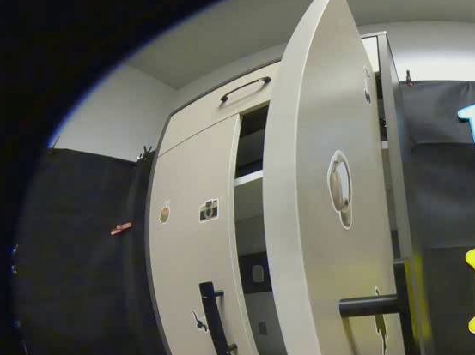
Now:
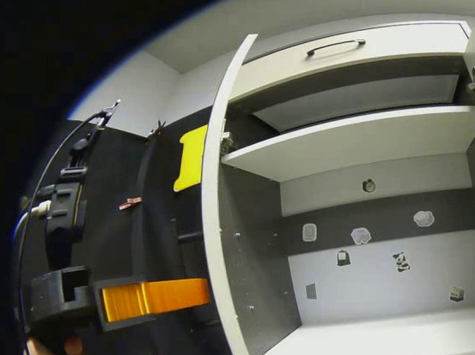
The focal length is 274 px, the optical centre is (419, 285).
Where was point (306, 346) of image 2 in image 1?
out of view
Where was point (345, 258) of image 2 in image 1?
hidden
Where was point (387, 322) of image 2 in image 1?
out of view
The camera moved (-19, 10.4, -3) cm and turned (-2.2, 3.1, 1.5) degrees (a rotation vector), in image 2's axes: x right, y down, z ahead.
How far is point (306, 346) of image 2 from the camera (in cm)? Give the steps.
Match in image 1: out of view, so can't triangulate
Depth ≈ 51.2 cm
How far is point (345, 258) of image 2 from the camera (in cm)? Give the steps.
Match in image 1: hidden, so can't triangulate
Depth ≈ 66.0 cm
